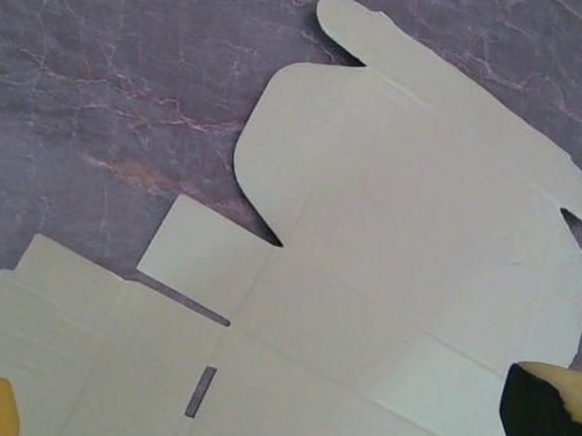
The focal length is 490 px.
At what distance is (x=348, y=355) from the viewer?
22.5 centimetres

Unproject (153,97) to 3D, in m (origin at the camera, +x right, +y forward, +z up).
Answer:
(-0.058, 0.203, 0.051)

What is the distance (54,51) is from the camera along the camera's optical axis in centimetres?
18.8

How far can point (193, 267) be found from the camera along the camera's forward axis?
20.1 centimetres

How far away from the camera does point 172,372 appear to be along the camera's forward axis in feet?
0.628

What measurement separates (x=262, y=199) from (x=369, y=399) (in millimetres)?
102

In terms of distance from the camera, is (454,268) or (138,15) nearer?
(138,15)

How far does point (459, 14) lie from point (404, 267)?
0.152 m

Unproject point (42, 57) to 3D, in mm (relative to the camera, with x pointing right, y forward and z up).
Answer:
(-99, 186, 64)

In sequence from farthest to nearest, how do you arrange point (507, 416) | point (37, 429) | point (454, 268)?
1. point (454, 268)
2. point (37, 429)
3. point (507, 416)

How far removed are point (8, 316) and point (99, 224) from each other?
4.6 cm

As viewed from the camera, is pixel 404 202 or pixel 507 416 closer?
pixel 507 416

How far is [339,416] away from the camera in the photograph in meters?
0.219

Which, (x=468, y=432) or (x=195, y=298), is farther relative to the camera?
(x=468, y=432)

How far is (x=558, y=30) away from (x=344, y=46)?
163 millimetres

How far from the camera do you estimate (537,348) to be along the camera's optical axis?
0.274m

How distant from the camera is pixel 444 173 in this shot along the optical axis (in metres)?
0.264

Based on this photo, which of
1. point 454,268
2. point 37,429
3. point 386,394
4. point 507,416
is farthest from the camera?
point 454,268

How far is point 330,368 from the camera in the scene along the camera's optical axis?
0.724 feet

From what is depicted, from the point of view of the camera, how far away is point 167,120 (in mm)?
204

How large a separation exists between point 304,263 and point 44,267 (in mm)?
107

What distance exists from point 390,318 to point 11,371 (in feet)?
0.530

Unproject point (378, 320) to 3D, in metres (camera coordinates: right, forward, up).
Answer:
(0.040, 0.235, -0.047)
